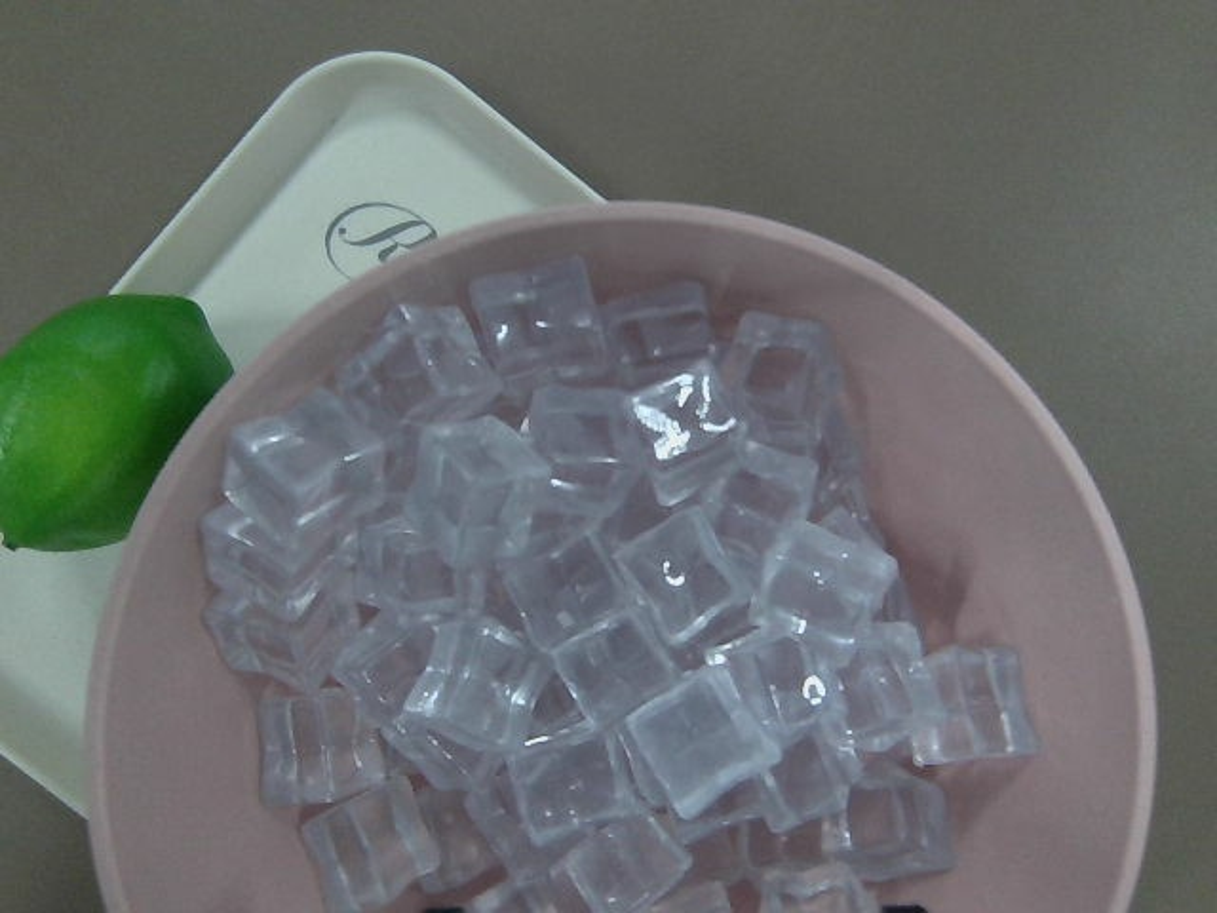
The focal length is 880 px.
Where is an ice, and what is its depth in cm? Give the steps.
Pixel: (324, 756)
Endpoints: (263, 747), (379, 743)
Span in the image = sqrt((379 - 263)^2 + (747 - 743)^2) = 116 px
Physical span ≈ 2.6 cm
Depth = focal length * physical span / span in the image = 880 * 2.6 / 116 = 19.7 cm
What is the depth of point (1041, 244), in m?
0.273
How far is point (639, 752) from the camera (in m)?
0.184
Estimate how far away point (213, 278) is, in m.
0.254
